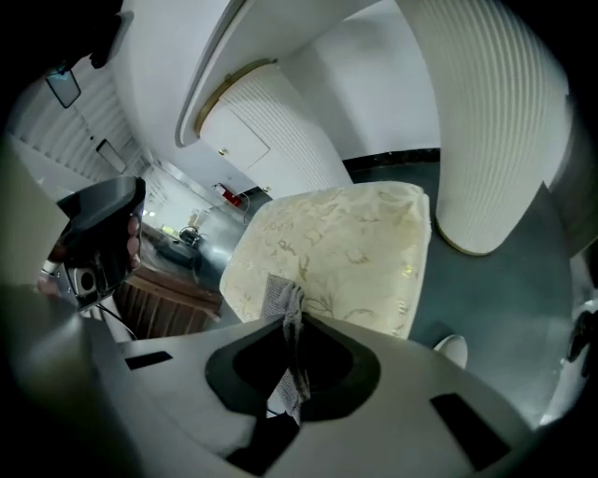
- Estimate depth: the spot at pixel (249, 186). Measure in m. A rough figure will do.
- 1.62 m from the camera.
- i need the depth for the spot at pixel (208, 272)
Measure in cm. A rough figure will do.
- Close to 152 cm.
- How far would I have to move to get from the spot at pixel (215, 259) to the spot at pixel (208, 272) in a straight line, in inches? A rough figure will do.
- Around 7 in.
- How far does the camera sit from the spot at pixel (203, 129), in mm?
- I'd say 352 mm.
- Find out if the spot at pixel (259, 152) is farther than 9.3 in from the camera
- Yes
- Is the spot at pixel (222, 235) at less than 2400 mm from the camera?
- Yes
